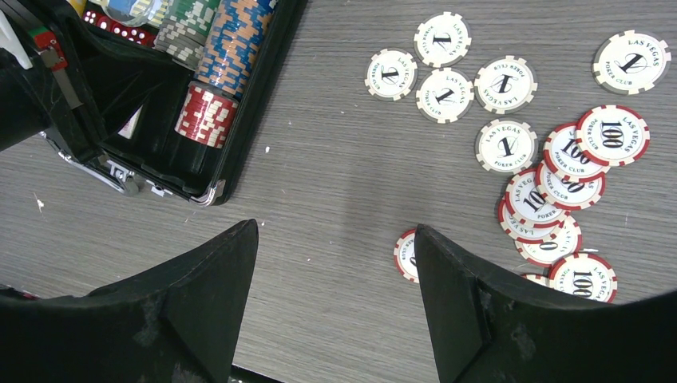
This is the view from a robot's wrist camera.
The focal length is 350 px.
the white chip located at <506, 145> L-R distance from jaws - 115mm to the right
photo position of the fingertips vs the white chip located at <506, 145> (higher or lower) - lower
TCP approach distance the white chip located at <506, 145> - 91mm
